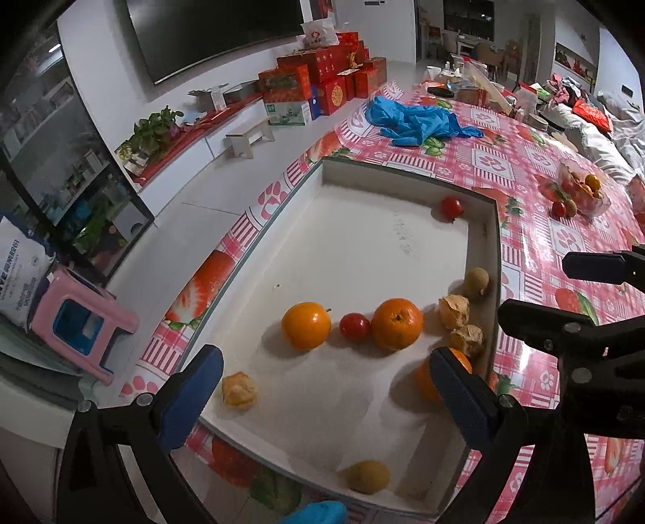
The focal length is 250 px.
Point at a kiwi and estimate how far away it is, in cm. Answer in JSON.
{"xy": [478, 281], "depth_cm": 17.8}
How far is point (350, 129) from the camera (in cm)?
35.5
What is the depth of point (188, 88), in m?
1.15
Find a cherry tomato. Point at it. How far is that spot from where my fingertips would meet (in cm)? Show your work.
Where the fingertips would meet: pixel (324, 340), depth ≈ 13.1 cm
Cherry tomato: pixel (355, 327), depth ≈ 17.5 cm
Forward = object depth - fingertip depth = 17.5 - 13.1 = 4.4 cm
Right of the fingertips ≈ 2.2 cm
Down from the fingertips ≈ 0.2 cm
Straight-line distance = √(forward² + right² + down²) = √(4.4² + 2.2² + 0.2²) = 4.9 cm
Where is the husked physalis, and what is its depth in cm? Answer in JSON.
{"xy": [239, 390], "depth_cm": 15.3}
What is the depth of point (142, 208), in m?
1.06
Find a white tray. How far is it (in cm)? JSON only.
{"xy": [363, 235], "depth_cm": 24.3}
